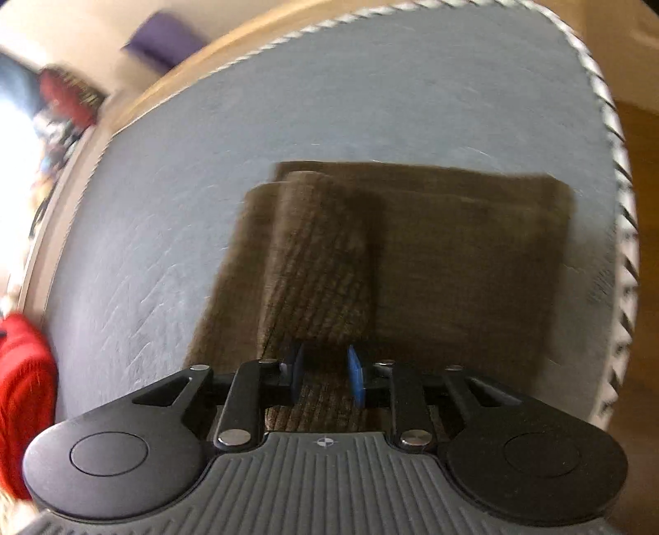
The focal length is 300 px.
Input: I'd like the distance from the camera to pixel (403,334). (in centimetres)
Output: 13.6 centimetres
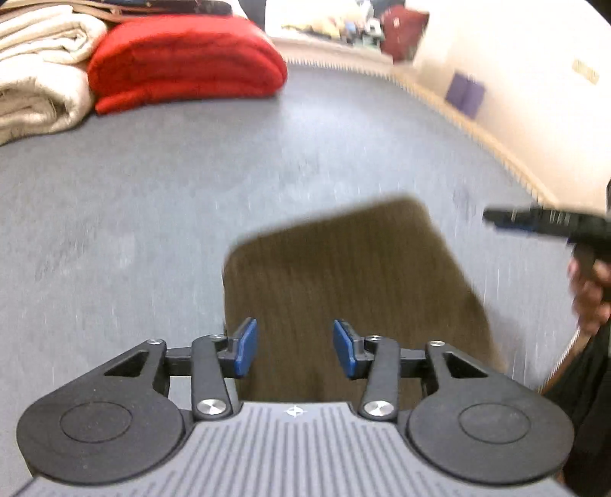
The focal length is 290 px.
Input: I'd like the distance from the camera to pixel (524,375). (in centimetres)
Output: 28.5 centimetres
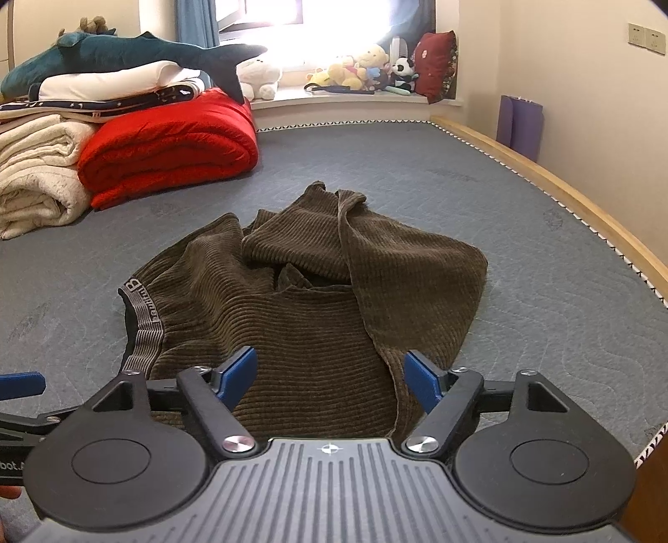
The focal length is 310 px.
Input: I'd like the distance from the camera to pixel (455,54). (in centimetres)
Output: 105.9 centimetres
